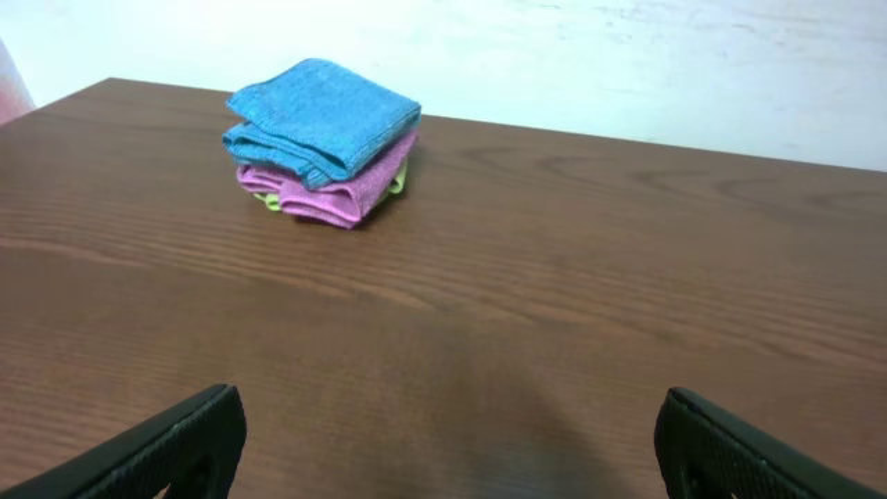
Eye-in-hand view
the cloth at (325, 117) vertical misalignment, end effector frame = up: 0.7 cm
estimated depth of the cloth at (325, 117) = 37.8 cm
the cloth at (325, 117) left/right from fingers = left: 10.3 cm
